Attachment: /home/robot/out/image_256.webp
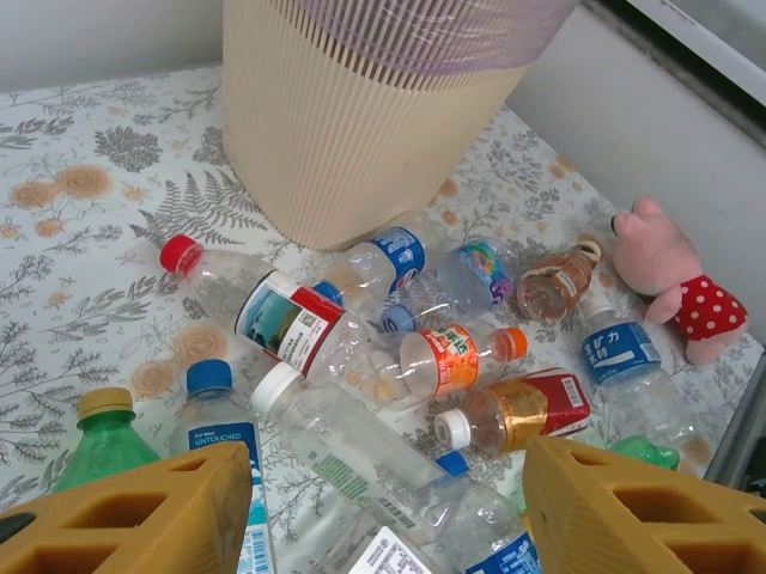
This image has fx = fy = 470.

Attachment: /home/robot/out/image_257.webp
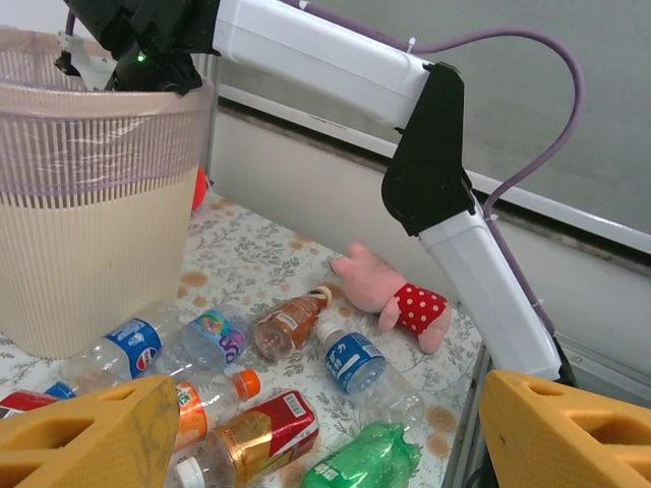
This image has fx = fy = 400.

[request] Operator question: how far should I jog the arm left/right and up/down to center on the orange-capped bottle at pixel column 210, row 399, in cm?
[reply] 11.3 cm left / 23.3 cm down
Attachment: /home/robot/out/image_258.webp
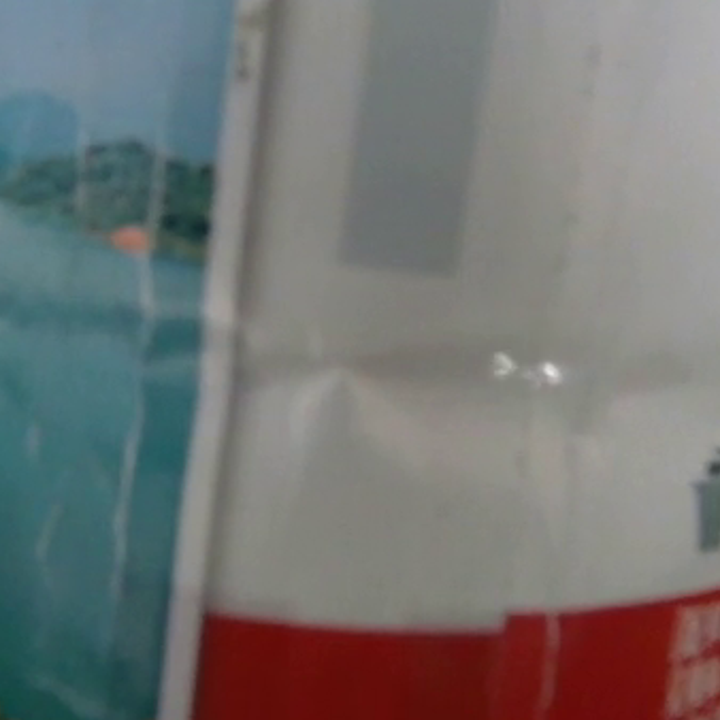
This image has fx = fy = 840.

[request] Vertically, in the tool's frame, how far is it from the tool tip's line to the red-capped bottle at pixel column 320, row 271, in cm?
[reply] 5.0 cm up
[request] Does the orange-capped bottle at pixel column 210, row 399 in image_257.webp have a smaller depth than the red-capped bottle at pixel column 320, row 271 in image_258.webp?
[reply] nope
